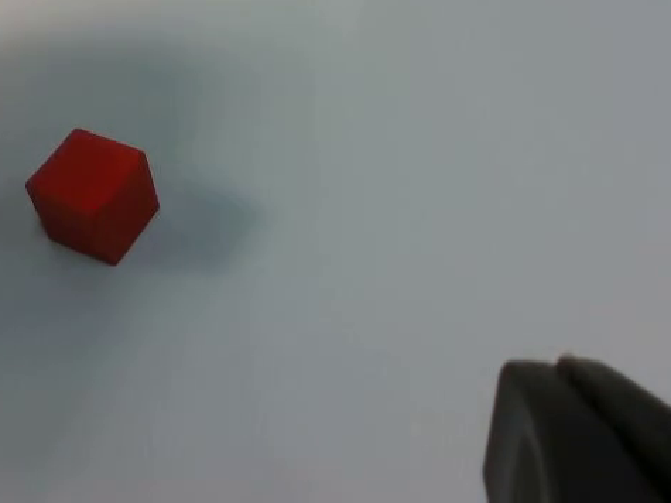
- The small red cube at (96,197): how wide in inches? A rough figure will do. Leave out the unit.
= 3
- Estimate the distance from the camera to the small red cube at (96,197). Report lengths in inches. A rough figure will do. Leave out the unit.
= 18
